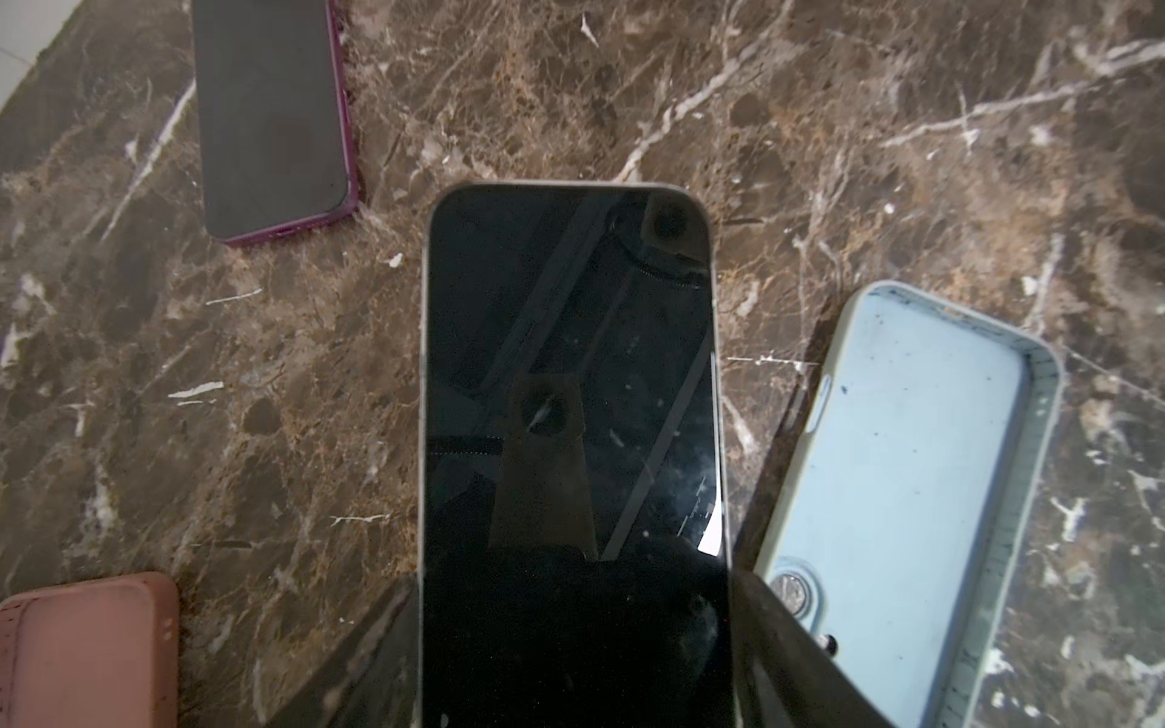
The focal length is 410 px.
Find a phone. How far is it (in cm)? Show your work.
Position in the image: (269, 69)
Endpoints: (199, 123), (347, 115)
Size in the image = sqrt((347 - 199)**2 + (123 - 115)**2) = 148 px
Real size ~ 7.3 cm
Distance from the camera = focal length * real size / size in the image = 410 * 7.3 / 148 = 20.2 cm
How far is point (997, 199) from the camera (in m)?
0.166
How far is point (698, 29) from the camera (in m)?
0.189
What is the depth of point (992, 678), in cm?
14.1
